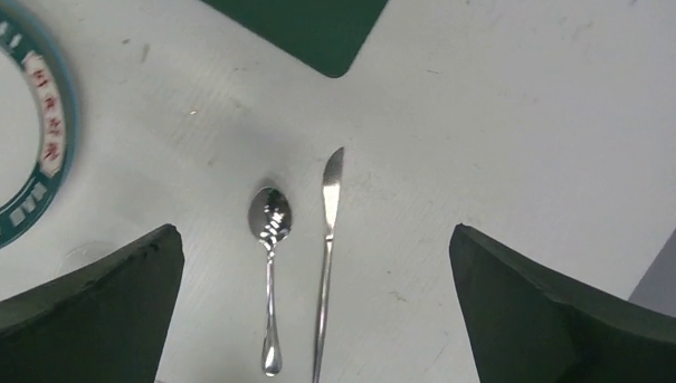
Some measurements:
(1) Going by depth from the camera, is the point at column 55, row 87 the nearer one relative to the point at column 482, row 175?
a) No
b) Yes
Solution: b) Yes
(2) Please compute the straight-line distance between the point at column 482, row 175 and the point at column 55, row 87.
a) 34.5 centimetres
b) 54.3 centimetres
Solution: a) 34.5 centimetres
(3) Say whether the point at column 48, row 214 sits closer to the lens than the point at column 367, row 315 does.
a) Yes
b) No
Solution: a) Yes
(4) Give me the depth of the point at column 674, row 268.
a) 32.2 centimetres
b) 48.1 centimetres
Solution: b) 48.1 centimetres
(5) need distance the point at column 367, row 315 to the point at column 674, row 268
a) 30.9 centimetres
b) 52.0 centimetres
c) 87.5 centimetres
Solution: a) 30.9 centimetres
